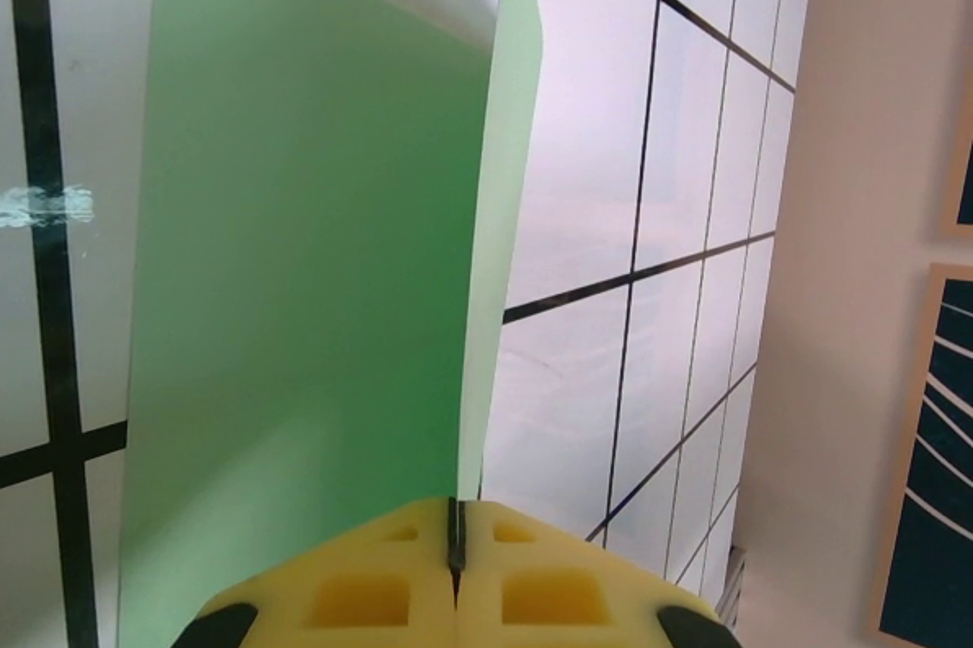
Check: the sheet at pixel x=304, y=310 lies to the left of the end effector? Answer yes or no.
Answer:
Yes.
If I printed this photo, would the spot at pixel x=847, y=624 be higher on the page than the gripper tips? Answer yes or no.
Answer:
No.
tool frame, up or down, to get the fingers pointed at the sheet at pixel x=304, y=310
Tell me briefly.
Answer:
You'd move up.
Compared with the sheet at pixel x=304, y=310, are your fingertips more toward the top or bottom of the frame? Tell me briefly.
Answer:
The fingertips are nearer the bottom of the frame than the sheet at pixel x=304, y=310.
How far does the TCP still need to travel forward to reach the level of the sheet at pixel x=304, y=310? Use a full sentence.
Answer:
The sheet at pixel x=304, y=310 lies ahead of the gripper tips, along the gripper axis, by 0.031 m.
